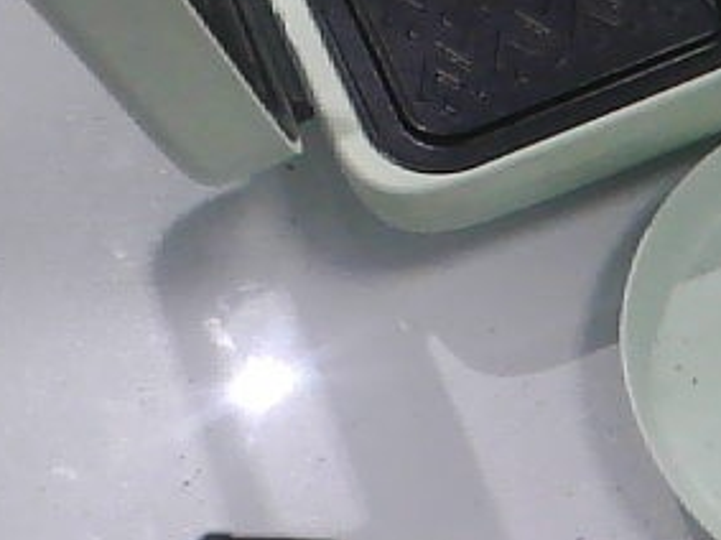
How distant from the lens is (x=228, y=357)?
425mm

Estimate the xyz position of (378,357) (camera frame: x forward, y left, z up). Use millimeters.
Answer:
(413, -6, -29)

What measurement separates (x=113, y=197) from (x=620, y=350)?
19.5 cm

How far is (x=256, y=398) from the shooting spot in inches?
16.31

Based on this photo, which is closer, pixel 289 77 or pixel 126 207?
pixel 289 77

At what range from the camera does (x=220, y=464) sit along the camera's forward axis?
1.328ft

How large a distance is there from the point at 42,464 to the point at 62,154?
126 millimetres

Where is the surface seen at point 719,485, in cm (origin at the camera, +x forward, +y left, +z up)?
(36.0, -10.7, -6.4)

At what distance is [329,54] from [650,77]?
10.2cm

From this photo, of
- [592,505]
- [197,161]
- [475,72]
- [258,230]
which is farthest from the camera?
[258,230]

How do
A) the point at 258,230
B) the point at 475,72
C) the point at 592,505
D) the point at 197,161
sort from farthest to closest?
the point at 258,230
the point at 475,72
the point at 592,505
the point at 197,161

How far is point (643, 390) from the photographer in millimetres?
368

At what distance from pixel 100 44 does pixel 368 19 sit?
0.144 metres

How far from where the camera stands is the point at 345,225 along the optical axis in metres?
0.442

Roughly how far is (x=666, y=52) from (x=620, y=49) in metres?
0.015

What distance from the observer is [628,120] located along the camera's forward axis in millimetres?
373

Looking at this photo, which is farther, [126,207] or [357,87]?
[126,207]

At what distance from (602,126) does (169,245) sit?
0.542 feet

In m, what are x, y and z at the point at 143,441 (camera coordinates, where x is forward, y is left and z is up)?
(0.414, 0.070, -0.056)

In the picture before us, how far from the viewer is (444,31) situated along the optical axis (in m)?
0.407

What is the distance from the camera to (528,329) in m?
0.406

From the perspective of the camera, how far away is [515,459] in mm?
384
